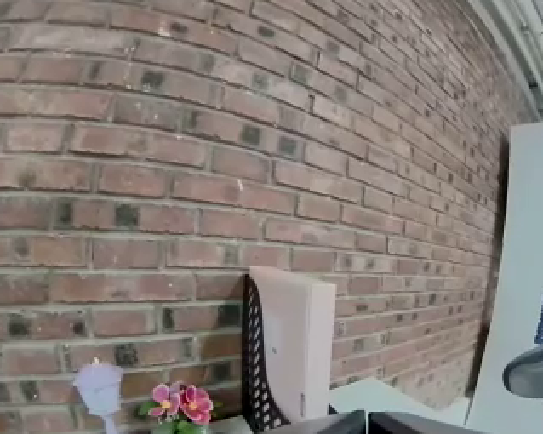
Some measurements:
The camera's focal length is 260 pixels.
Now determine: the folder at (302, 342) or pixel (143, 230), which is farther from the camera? pixel (143, 230)
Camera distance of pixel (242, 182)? 525 millimetres
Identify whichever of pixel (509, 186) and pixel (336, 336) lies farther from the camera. pixel (509, 186)
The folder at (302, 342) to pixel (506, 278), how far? 1230 millimetres
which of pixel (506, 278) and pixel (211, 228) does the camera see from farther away pixel (506, 278)
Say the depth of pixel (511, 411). 648 millimetres
